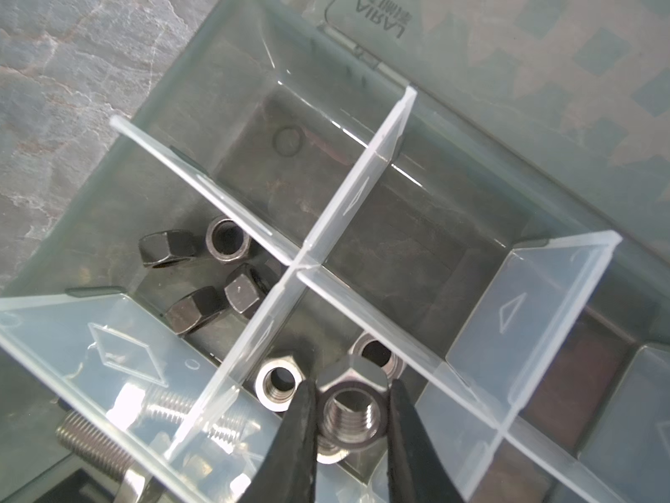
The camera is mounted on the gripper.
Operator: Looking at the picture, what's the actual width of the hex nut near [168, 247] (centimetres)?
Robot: 1.4 centimetres
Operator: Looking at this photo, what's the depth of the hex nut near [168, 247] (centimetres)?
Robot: 11.8 centimetres
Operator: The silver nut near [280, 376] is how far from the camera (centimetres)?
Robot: 13.3 centimetres
